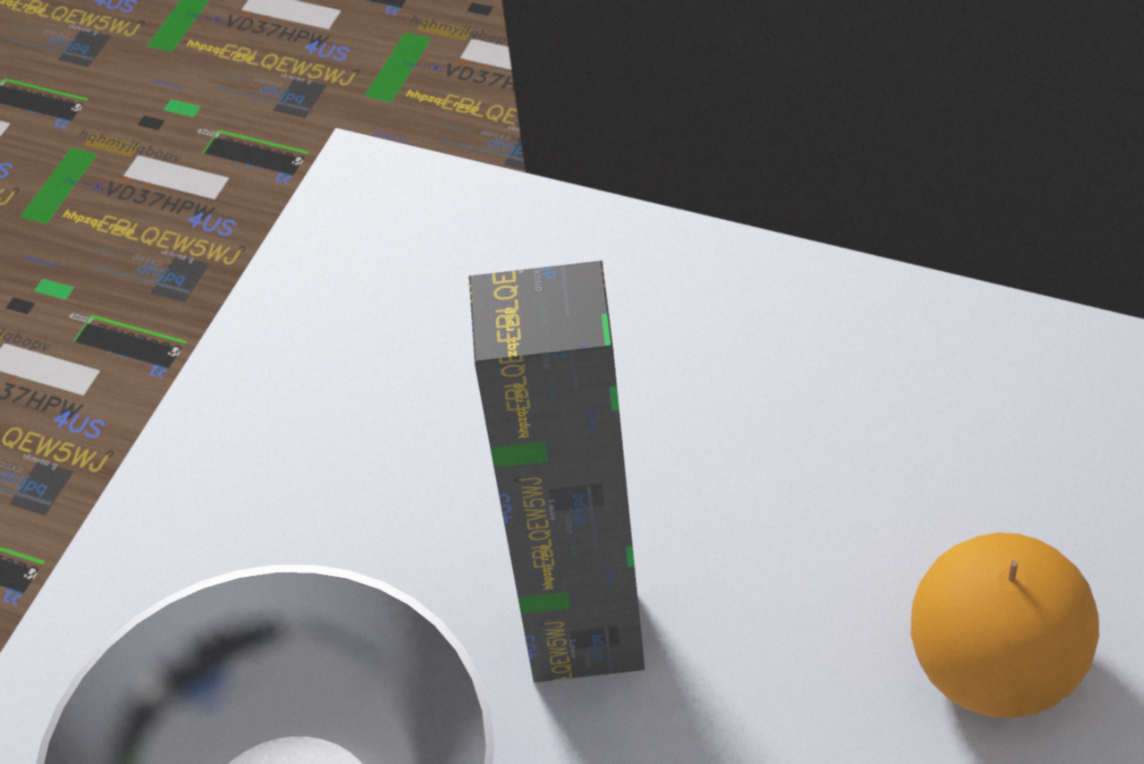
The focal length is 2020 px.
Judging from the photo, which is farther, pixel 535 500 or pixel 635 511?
pixel 635 511

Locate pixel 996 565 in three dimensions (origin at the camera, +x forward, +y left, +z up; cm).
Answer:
(72.9, -15.3, -6.6)

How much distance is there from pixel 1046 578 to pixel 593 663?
17.4cm

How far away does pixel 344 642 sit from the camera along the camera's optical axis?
2.539 feet

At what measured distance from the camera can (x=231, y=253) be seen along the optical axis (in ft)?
6.207

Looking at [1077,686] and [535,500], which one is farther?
[1077,686]

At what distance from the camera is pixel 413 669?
0.761 meters

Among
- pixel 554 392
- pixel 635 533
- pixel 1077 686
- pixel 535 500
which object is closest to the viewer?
pixel 554 392

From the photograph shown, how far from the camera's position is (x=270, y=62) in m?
2.051

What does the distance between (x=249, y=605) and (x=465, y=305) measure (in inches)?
7.69

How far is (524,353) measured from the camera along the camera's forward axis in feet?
2.066

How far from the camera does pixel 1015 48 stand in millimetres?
1059

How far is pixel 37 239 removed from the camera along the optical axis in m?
1.923

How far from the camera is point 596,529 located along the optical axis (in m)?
0.706

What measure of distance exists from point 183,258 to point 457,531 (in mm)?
1121

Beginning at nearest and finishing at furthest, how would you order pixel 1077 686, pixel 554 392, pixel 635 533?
pixel 554 392
pixel 1077 686
pixel 635 533

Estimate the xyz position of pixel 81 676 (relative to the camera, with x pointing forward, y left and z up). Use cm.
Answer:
(74.4, 18.0, -10.8)

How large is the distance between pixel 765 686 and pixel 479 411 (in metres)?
0.181

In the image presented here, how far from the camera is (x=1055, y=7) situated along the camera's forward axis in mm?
1028

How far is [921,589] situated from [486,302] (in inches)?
8.33

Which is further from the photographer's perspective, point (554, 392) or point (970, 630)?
point (970, 630)

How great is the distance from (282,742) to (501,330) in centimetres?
22.4

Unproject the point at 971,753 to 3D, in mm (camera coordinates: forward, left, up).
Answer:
(752, -149, -138)
